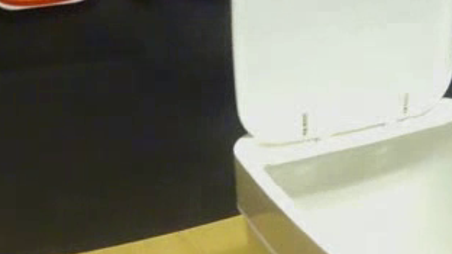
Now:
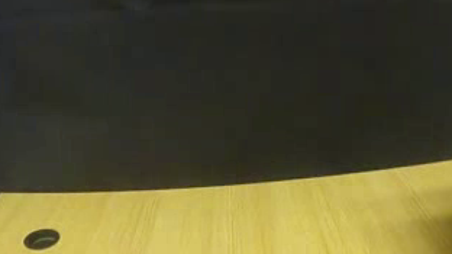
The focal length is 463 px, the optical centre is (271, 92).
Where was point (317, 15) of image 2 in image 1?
[55, 81]
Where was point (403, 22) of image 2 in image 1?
[152, 80]
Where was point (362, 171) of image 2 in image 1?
[140, 240]
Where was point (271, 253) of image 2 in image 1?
out of view
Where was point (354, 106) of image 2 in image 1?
[113, 175]
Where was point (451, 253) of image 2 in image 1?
out of view
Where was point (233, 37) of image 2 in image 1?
out of view
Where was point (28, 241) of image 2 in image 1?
out of view
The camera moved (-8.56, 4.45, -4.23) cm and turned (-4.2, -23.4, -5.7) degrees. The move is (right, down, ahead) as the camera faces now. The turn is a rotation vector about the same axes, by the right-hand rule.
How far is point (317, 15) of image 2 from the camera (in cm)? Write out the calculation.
Match in image 1: (55, 81)
Lens distortion: too large to triangulate
Depth ≈ 56.5 cm
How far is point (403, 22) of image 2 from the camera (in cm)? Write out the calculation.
Match in image 1: (152, 80)
Lens distortion: too large to triangulate
Depth ≈ 57.7 cm
